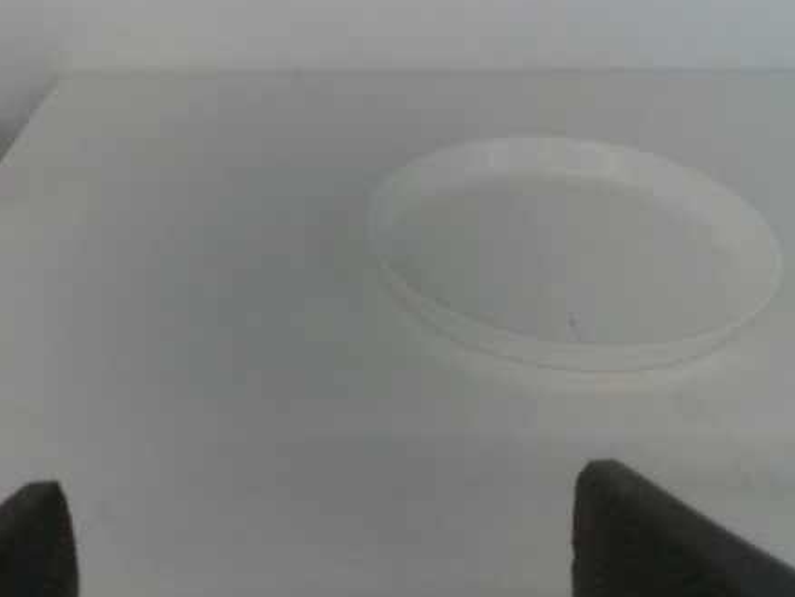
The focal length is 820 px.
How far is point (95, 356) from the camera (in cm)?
34.8
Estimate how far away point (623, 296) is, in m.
0.370
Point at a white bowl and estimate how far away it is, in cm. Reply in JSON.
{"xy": [569, 249], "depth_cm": 39.9}
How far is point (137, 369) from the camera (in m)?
0.341
